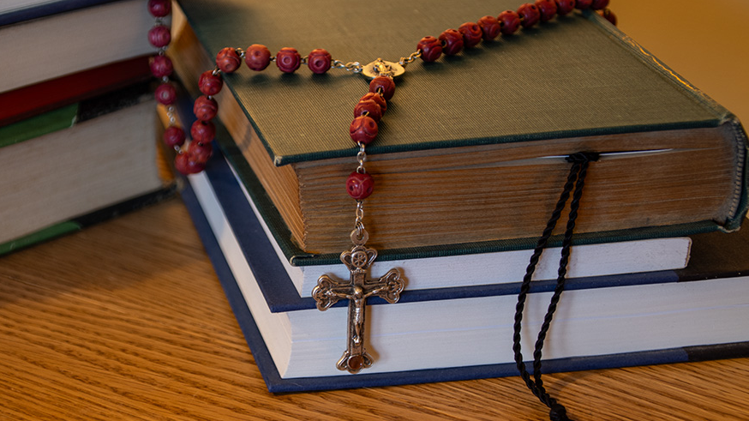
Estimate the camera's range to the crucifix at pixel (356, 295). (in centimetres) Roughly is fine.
40 cm or so.
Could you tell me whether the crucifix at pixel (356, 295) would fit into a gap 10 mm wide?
nope
